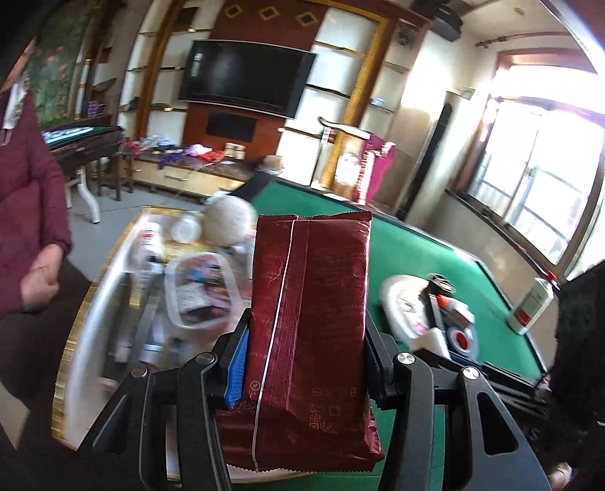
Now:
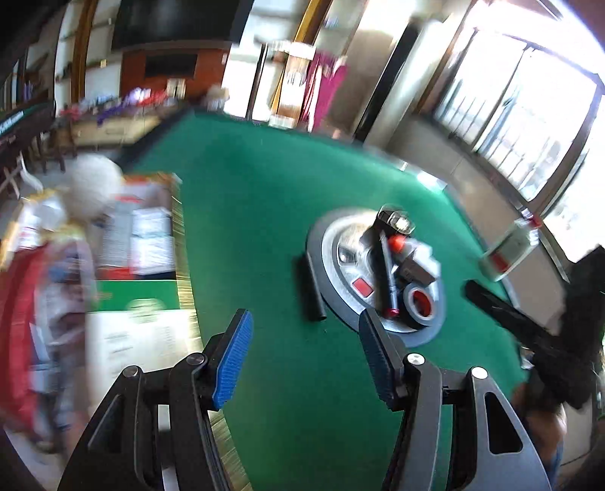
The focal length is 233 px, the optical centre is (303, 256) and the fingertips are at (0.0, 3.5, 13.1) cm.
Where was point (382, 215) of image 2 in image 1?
[432, 277]
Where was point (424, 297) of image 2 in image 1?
[463, 337]
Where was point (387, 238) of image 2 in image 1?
[435, 296]
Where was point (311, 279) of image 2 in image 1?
[385, 319]
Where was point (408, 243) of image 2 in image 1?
[451, 299]
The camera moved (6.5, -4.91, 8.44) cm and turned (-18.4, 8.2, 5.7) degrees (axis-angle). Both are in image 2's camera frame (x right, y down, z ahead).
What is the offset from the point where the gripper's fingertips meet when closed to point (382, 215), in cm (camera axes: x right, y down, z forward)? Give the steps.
Same point in image 1: (432, 277)
Lens distortion: too large to triangulate
Estimated depth ≈ 33.7 cm
Right of the camera ≈ 12.1 cm
Down from the camera ≈ -6.3 cm
Offset = (right, down, depth) − fingertips = (12.1, -6.3, 33.7) − (0.0, 3.5, 13.1) = (12.1, -9.8, 20.6) cm
Would the fingertips close on that exact spot? no
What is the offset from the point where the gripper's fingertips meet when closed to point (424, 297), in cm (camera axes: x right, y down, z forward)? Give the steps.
Same point in image 1: (463, 337)
Lens distortion: too large to triangulate
Estimated depth ≈ 26.8 cm
Right of the camera ≈ 15.6 cm
Down from the camera ≈ 5.3 cm
Offset = (right, down, depth) − fingertips = (15.6, 5.3, 26.8) − (0.0, 3.5, 13.1) = (15.6, 1.8, 13.7) cm
Would the fingertips close on that exact spot? no
